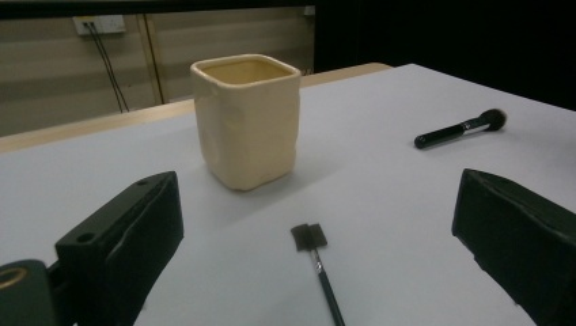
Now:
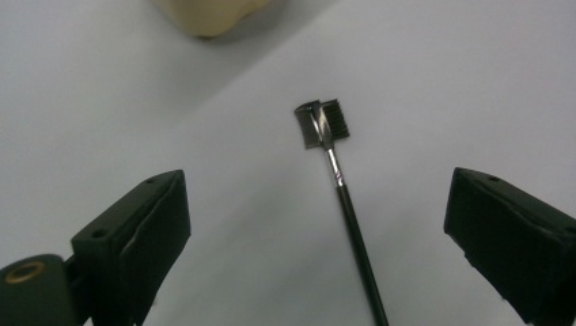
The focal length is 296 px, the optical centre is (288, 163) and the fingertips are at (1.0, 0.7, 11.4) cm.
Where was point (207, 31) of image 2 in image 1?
[241, 186]
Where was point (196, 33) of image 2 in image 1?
[235, 187]
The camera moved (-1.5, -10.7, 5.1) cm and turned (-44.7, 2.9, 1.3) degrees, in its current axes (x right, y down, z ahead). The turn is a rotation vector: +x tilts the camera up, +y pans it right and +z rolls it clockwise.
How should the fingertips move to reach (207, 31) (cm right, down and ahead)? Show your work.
In image 1: (241, 186)
Lens distortion: small
With the camera's turn undone = (241, 186) rotated by (44.7, -2.9, -1.3) degrees = (205, -87)
Disparity in y = -87 − 31 = -118 px
Pixels from centre = -87 − 163 = -250 px
Depth = (focal length × move down − pixels from centre × move ahead) / disparity = (296 × (-10.7) − (-250) × 5.1) / (-118) = (-3167.2 − (-1275)) / (-118) = -1892.2 / (-118) = 16.0 cm
Right of the camera = (x − centre x) × depth / focal length = (207 − 288) × 16.0 / 296 = -4.4 cm
Down from the camera = (y − centre y) × depth / focal length = (31 − 163) × 16.0 / 296 = -7.1 cm
Offset = (right, down, depth) − fingertips = (-4.4, -7.1, 16.0) − (1.0, 0.7, 11.4) = (-5.4, -7.8, 4.6) cm
Between the fingers? no
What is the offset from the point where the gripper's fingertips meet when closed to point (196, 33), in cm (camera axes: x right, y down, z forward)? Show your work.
In image 1: (235, 187)
Lens distortion: small
With the camera's turn undone = (235, 187) rotated by (44.7, -2.9, -1.3) degrees = (197, -85)
Disparity in y = -85 − 33 = -118 px
Pixels from centre = -85 − 163 = -248 px
Depth = (focal length × move down − pixels from centre × move ahead) / disparity = (296 × (-10.7) − (-248) × 5.1) / (-118) = (-3167.2 − (-1264.8)) / (-118) = -1902.4 / (-118) = 16.1 cm
Right of the camera = (x − centre x) × depth / focal length = (196 − 288) × 16.1 / 296 = -5.0 cm
Down from the camera = (y − centre y) × depth / focal length = (33 − 163) × 16.1 / 296 = -7.1 cm
Offset = (right, down, depth) − fingertips = (-5.0, -7.1, 16.1) − (1.0, 0.7, 11.4) = (-6.0, -7.8, 4.7) cm
Between the fingers? no
